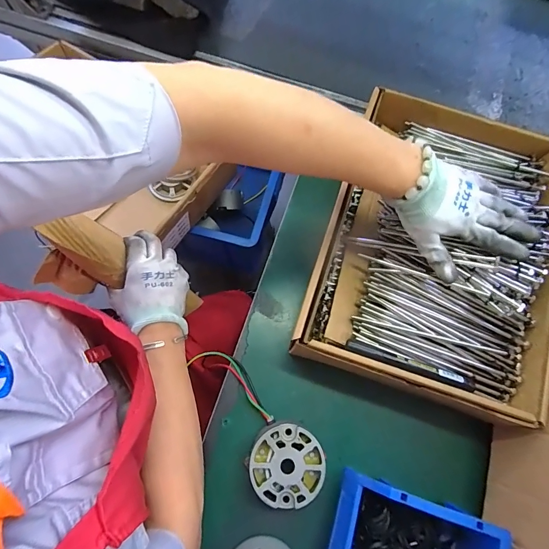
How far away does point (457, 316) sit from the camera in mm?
391

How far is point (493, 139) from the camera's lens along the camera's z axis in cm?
46.4

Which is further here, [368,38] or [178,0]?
[368,38]

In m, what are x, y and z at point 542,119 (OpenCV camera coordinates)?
(0.471, -0.271, 0.585)

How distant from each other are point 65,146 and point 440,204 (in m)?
0.323

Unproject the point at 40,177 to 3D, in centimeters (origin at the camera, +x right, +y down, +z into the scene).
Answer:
(-12.2, -5.1, 18.0)

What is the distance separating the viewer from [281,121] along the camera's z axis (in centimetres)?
24.4

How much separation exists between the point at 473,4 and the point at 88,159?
2.728 feet

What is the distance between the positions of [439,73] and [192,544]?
30.46 inches

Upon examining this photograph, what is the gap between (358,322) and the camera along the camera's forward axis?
0.390 m

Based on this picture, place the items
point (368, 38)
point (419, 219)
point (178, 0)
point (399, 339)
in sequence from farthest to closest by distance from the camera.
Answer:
1. point (368, 38)
2. point (178, 0)
3. point (399, 339)
4. point (419, 219)

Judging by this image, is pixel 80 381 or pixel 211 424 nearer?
pixel 80 381

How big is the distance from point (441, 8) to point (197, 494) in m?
0.899

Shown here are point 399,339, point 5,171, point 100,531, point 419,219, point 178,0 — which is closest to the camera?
point 5,171

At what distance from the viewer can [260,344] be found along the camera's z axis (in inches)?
17.40

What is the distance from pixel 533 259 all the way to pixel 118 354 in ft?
1.476

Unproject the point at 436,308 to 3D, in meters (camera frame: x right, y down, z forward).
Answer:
(0.188, 0.039, 0.393)

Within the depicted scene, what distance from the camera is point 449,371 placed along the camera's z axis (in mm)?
369

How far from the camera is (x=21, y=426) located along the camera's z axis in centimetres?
20.0

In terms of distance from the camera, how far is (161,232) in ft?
1.627

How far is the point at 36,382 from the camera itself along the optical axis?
0.212 meters

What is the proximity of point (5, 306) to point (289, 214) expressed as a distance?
1.307ft

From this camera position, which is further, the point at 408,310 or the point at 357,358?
the point at 408,310
